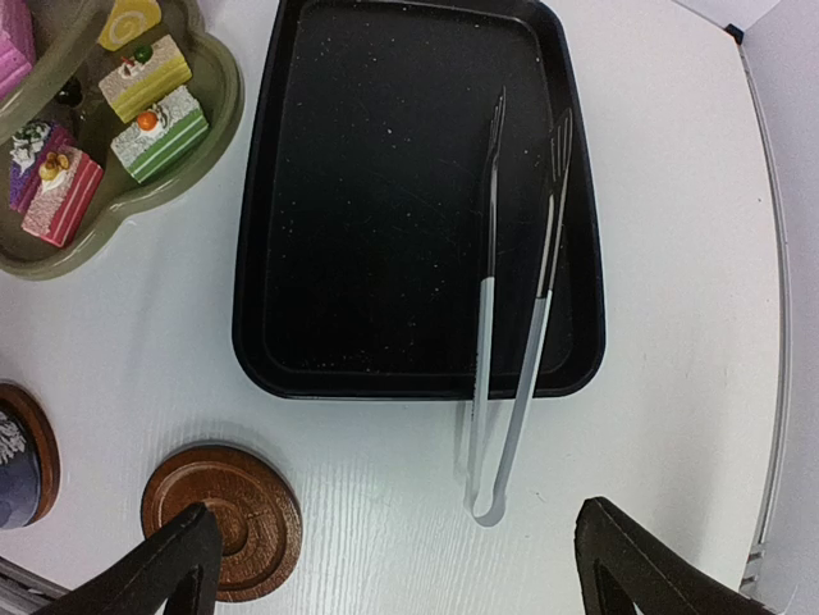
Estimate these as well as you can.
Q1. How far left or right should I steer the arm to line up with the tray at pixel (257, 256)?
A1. About 87 mm to the left, I think.

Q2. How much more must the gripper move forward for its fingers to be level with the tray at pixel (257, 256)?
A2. Looks like 193 mm.

